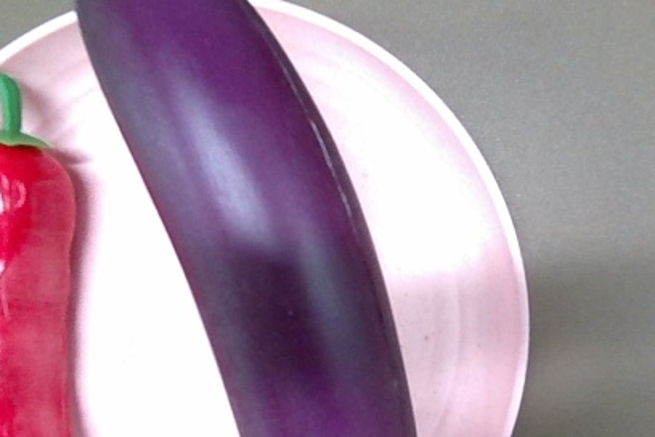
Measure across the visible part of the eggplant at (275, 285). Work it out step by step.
Real size: about 3.4 cm
Opposite edges: (199, 311), (374, 252)
Apparent size = sqrt((374 - 199)^2 + (311 - 252)^2) = 185 px
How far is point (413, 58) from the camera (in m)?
0.20
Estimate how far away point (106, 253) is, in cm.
20.5
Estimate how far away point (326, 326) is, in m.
0.11
